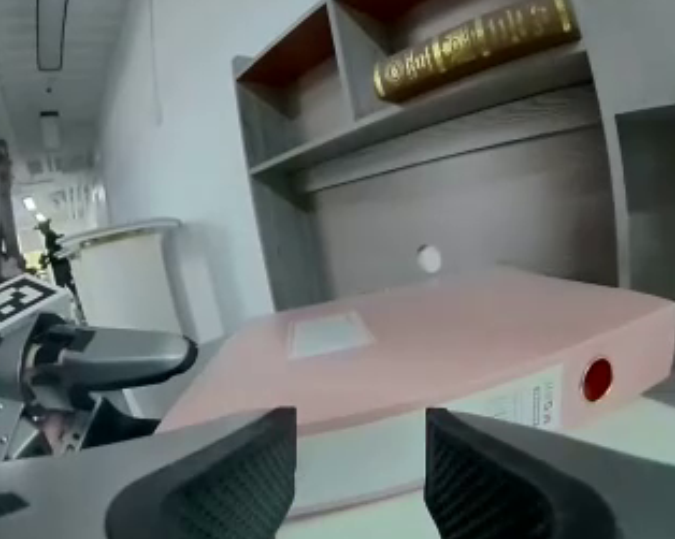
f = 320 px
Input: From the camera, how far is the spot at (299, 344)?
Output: 25.3 centimeters.
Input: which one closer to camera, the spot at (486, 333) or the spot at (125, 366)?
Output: The spot at (125, 366).
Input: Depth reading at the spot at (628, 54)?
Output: 25.1 centimeters.
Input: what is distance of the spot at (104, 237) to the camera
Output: 94.9 centimeters.
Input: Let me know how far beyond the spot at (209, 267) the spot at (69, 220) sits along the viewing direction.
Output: 269.5 centimeters.
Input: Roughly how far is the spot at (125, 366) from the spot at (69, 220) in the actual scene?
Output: 546.2 centimeters.
